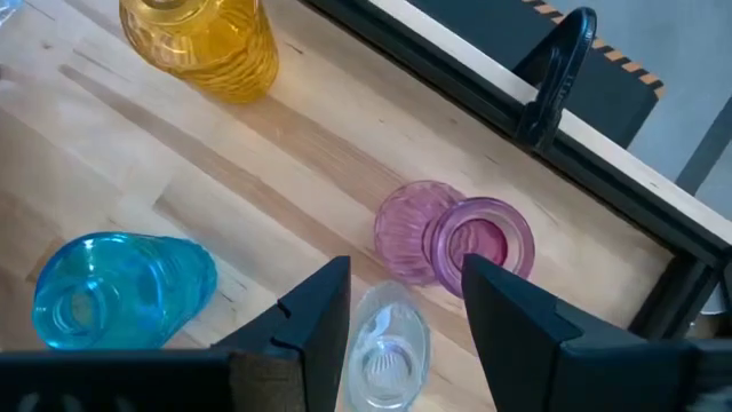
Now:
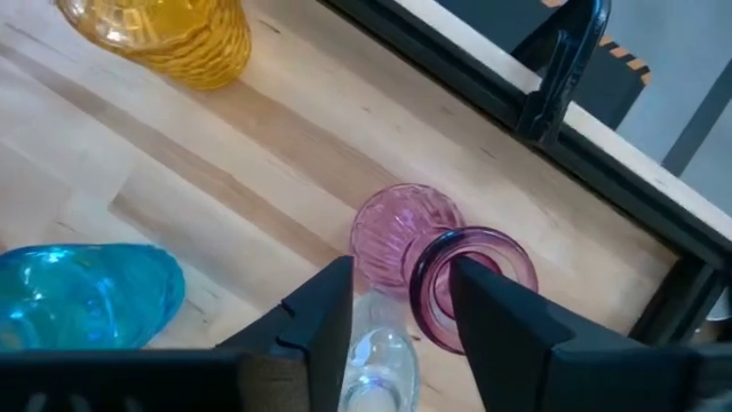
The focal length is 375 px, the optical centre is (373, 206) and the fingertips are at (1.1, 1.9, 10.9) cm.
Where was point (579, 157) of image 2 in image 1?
[574, 161]
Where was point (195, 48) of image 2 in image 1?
[233, 68]
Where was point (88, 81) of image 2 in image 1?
[140, 98]
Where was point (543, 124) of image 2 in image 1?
[539, 131]
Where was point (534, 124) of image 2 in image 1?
[531, 131]
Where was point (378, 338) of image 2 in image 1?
[394, 311]
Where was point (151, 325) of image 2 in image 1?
[190, 308]
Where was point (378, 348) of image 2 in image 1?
[393, 320]
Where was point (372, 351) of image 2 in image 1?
[389, 322]
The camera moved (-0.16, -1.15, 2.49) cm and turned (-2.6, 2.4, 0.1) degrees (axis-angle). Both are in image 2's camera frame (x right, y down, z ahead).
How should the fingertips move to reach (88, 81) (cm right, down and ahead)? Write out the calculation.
In image 1: (140, 98)
Lens distortion: small
Corrected for the turn = (140, 98) rotated by (2.6, -2.4, -0.1) degrees = (114, 76)
Disparity in x = 114 - 88 = 26 px
Pixels from centre = 114 - 373 = -259 px
Depth = (focal length * move right - pixels from centre * move ahead) / disparity = (375 * (-0.16) - (-259) * 2.49) / 26 = (-60 - (-644.91)) / 26 = 584.91 / 26 = 22.5 cm
Right of the camera ≈ -17.4 cm
Down from the camera ≈ -7.6 cm
Offset = (right, down, depth) - fingertips = (-17.4, -7.6, 22.5) - (1.1, 1.9, 10.9) = (-18.5, -9.5, 11.6) cm
Would closing now pinch that exact spot? no
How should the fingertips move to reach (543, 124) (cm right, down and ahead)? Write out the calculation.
In image 1: (539, 131)
Lens distortion: small
Corrected for the turn = (539, 131) rotated by (2.6, -2.4, -0.1) degrees = (522, 114)
Disparity in x = 522 - 543 = -21 px
Pixels from centre = 522 - 373 = 149 px
Depth = (focal length * move right - pixels from centre * move ahead) / disparity = (375 * (-0.16) - 149 * 2.49) / (-21) = (-60 - 371.01) / (-21) = -431.01 / (-21) = 20.5 cm
Right of the camera ≈ 9.4 cm
Down from the camera ≈ -4.6 cm
Offset = (right, down, depth) - fingertips = (9.4, -4.6, 20.5) - (1.1, 1.9, 10.9) = (8.3, -6.5, 9.6) cm
Would closing now pinch that exact spot? no
